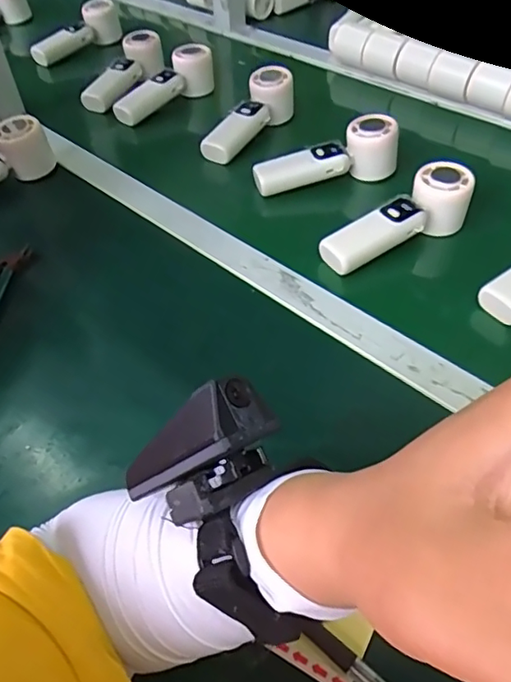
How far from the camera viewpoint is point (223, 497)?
19.7 cm

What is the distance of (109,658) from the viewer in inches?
9.30

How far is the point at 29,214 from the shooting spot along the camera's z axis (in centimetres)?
64.4

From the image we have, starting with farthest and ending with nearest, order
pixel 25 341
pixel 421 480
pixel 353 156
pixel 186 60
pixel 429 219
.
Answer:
pixel 186 60 → pixel 353 156 → pixel 429 219 → pixel 25 341 → pixel 421 480

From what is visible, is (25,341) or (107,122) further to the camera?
(107,122)

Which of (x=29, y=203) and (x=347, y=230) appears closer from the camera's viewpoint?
(x=347, y=230)

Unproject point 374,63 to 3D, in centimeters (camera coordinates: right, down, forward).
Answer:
(17.0, -39.8, 77.5)

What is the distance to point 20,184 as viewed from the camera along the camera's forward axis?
25.48 inches

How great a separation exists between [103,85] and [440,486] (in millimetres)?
780

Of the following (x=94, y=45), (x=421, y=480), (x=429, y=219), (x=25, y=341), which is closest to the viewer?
(x=421, y=480)

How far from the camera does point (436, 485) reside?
0.431ft

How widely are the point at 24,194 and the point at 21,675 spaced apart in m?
0.574

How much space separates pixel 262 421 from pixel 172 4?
112.9cm

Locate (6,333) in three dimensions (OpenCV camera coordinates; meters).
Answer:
(-0.225, -0.007, 0.488)

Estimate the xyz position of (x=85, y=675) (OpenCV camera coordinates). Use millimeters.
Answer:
(-70, 138, 223)

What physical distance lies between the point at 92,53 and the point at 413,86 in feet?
1.839

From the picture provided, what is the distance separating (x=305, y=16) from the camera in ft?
3.349

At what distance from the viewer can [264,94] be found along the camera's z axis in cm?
69.0

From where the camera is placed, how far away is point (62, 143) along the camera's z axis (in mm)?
660

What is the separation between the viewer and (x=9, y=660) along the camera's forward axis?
19.8 centimetres

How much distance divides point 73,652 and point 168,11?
116.6 centimetres

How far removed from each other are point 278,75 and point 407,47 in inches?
7.78

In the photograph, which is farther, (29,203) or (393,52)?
(393,52)
